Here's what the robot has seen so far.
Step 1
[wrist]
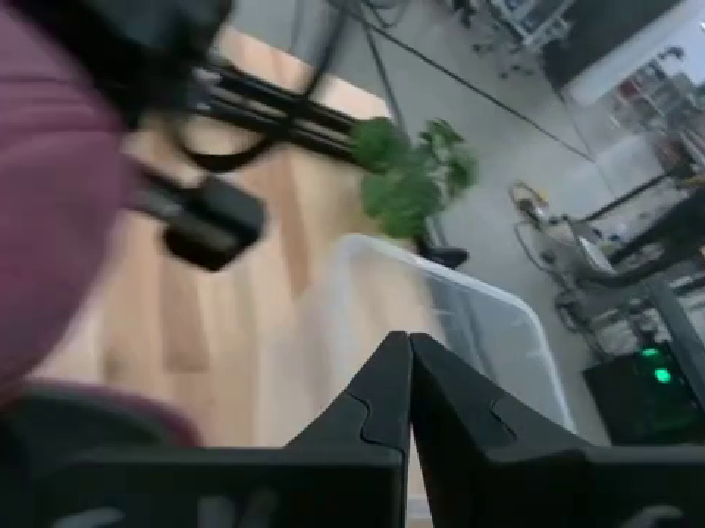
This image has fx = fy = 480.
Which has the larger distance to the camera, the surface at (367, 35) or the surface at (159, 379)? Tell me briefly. The surface at (367, 35), I'd say.
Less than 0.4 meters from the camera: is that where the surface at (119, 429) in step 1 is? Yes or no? yes
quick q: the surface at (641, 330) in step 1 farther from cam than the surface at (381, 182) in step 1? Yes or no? yes
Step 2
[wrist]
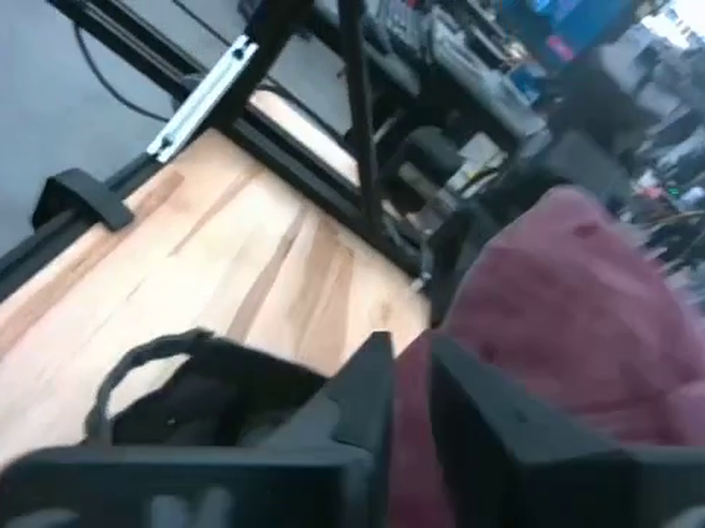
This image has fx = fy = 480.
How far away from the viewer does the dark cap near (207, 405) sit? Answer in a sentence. I'd estimate 0.29 meters.
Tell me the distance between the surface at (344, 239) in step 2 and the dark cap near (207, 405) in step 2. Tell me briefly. Somewhere around 0.31 meters.
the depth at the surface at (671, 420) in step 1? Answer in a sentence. That's 2.33 meters.
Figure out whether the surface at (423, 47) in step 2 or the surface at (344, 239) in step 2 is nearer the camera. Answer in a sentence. The surface at (344, 239) in step 2 is nearer the lens.
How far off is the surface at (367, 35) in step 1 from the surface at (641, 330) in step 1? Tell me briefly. roughly 2.45 meters
